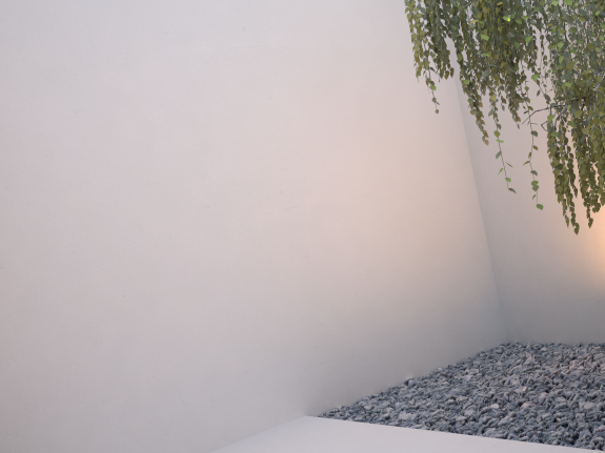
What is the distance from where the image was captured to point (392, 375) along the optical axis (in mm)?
5356

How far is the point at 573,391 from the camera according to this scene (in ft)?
13.5

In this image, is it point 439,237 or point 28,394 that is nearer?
point 28,394

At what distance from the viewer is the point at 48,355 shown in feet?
14.9

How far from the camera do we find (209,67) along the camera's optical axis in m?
5.02

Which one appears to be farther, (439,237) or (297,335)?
(439,237)

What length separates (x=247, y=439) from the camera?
4878 mm

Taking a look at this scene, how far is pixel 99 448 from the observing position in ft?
15.1

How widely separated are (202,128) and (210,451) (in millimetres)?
1638

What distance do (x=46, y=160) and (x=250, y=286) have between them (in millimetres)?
1099

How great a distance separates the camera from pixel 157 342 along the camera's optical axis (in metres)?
4.77

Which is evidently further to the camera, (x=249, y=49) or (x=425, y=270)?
(x=425, y=270)

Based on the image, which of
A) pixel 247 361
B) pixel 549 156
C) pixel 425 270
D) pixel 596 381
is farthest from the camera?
pixel 425 270

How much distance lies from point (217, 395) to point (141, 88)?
156 centimetres

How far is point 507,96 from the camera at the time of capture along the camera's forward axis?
11.7 ft

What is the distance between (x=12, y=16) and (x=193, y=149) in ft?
3.05

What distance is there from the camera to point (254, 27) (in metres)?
5.15

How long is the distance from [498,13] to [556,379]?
83.8 inches

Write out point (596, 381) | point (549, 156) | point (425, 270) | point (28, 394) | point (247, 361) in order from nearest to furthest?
1. point (549, 156)
2. point (596, 381)
3. point (28, 394)
4. point (247, 361)
5. point (425, 270)

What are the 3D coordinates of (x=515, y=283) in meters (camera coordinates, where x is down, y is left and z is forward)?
(0.36, -1.31, 5.60)

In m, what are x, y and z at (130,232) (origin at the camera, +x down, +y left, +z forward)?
(0.04, 0.77, 4.76)

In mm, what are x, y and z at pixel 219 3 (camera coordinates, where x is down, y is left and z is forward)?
(-1149, 413, 5074)

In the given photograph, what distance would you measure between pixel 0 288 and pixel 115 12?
1.39 m
